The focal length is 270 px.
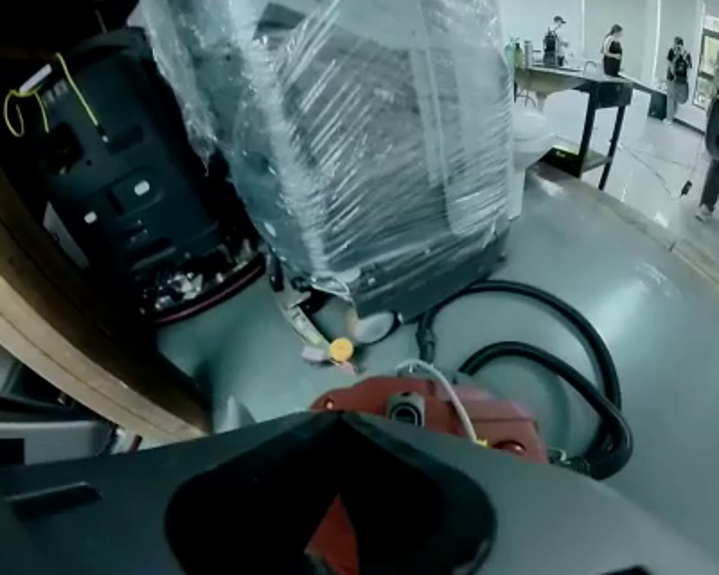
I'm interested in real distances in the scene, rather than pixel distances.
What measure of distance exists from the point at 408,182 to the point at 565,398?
0.654 meters

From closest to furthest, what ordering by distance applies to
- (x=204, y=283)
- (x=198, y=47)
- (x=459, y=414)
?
(x=459, y=414), (x=198, y=47), (x=204, y=283)

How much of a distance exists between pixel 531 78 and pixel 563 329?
155.3 cm

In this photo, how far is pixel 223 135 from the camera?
453mm

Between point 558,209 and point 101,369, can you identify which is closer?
point 101,369

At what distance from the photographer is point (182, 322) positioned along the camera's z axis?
3.220 feet

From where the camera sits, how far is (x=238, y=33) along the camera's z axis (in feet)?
0.885

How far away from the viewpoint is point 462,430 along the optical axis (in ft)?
0.746

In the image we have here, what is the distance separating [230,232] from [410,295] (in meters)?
0.734

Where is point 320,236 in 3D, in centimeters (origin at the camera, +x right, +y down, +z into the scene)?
(-7.4, -9.9, 51.2)

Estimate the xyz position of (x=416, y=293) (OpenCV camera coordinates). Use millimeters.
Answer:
(152, 17, 726)

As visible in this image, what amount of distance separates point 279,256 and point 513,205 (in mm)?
966

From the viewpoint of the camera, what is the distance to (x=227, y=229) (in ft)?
3.157

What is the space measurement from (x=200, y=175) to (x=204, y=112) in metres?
0.438

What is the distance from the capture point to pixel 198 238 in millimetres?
881

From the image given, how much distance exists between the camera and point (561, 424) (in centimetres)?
54.8

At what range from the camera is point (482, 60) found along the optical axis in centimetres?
41.7

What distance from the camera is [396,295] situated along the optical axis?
0.695 meters

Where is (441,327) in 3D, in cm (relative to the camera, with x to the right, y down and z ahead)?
(24.4, 12.1, 79.4)

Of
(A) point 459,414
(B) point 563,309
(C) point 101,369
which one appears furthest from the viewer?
(B) point 563,309

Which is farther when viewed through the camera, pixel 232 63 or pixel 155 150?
pixel 155 150

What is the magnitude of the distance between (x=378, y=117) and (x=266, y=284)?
2.670 ft
